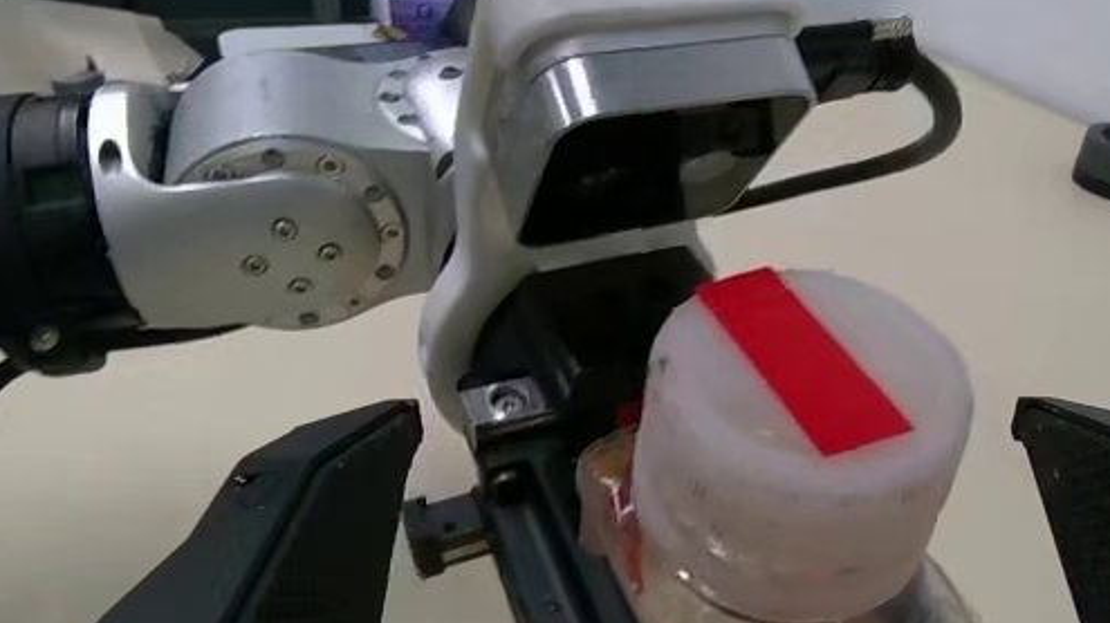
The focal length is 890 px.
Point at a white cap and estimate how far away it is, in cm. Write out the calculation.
Position in the image: (788, 532)
Edges: (646, 397), (946, 497)
Span in pixels = sqrt((946 - 646)^2 + (497 - 397)^2) = 316 px
Physical span: about 3.9 cm
Depth = focal length * physical span / span in pixels = 890 * 3.9 / 316 = 11.0 cm
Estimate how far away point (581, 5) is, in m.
0.12
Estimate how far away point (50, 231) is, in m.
0.19
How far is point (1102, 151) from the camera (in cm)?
60.5
